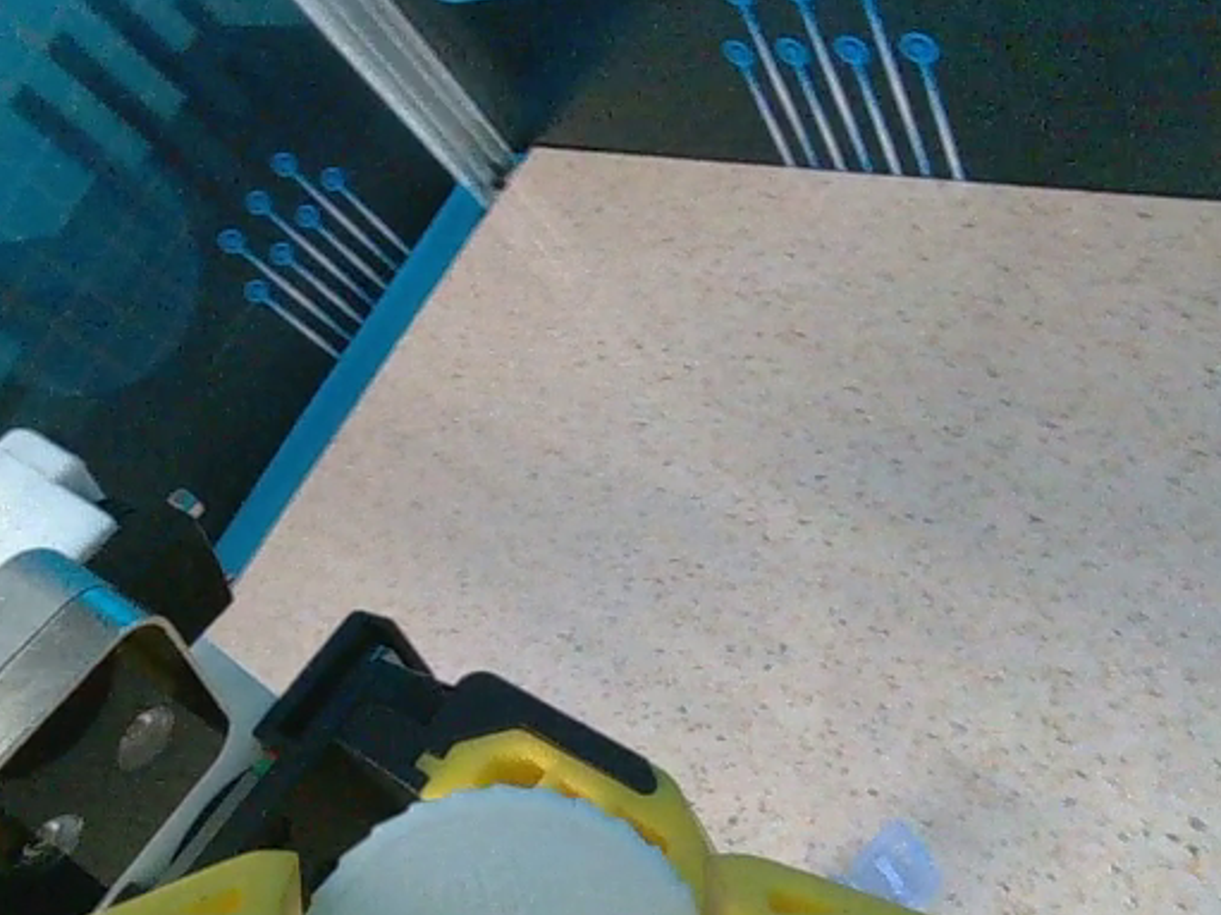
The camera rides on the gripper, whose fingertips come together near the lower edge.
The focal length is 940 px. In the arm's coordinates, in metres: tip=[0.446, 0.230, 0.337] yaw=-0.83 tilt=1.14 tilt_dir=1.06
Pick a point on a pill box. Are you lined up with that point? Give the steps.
Pill box: pixel (897, 861)
Spot straight below the gripper: (507, 906)
Offset right in the image ≈ -0.028 m, ignoring height (the point only appears right of the landing spot because of the viewpoint)
Offset up in the image ≈ 0.079 m
Image right, in the arm's axes = (cos(yaw), sin(yaw)) = (cos(-0.83), sin(-0.83)) = (0.675, -0.738)
Image up, in the arm's axes = (-sin(yaw), cos(yaw)) = (0.738, 0.675)
Move = offset right × image right + offset up × image up = -0.028 × (0.675, -0.738) + 0.079 × (0.738, 0.675) = (0.039, 0.074) m
Goal = tip + move = (0.446, 0.230) + (0.039, 0.074) = (0.485, 0.304) m
Distance to move = √(0.039² + 0.074²) = 0.084 m
Lined up (within 0.02 m)? 0.084 ≥ 0.02, so no
